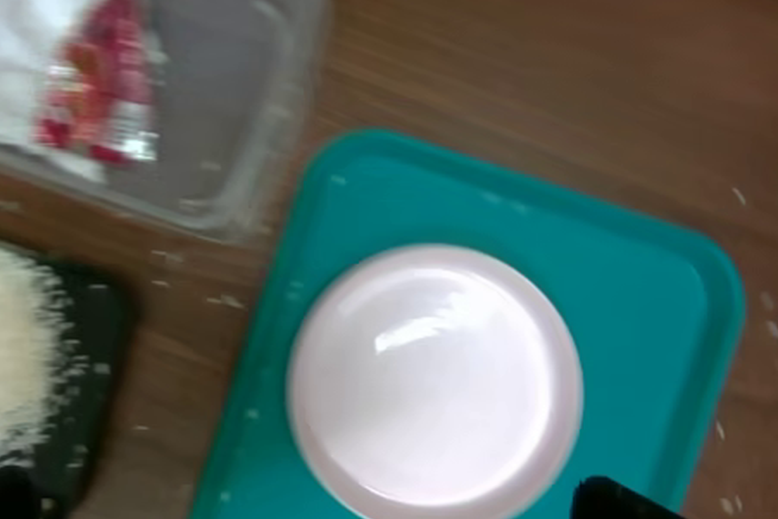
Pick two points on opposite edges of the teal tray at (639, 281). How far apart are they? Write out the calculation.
Real span: about 31.3 cm
Edge pixels: (242, 358), (681, 498)
Span in pixels = sqrt((681 - 242)^2 + (498 - 358)^2) = 461 px
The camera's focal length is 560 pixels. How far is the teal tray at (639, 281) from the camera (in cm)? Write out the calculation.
Distance from the camera = focal length * real span / span in pixels = 560 * 31.3 / 461 = 38.0 cm
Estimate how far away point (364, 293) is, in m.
0.38
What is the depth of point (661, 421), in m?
0.38
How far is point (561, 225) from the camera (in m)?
0.38
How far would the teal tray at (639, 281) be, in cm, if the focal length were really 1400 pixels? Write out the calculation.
Distance from the camera = focal length * real span / span in pixels = 1400 * 31.3 / 461 = 95.1 cm
